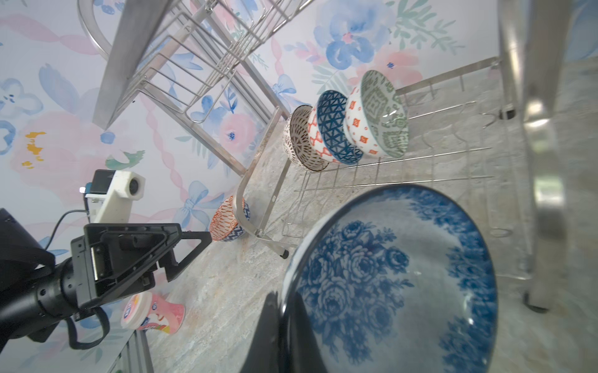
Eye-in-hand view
the spot at (194, 250) observed depth (inches): 11.7
further back: the spot at (77, 267) or the spot at (392, 34): spot at (392, 34)
measured depth of the spot at (278, 266) (inches): 15.6
distance from the spot at (36, 207) to the spot at (77, 267) (inches): 16.7
estimated depth of the spot at (274, 177) (inches): 22.2
further back: the spot at (480, 357) or the spot at (36, 207): spot at (36, 207)
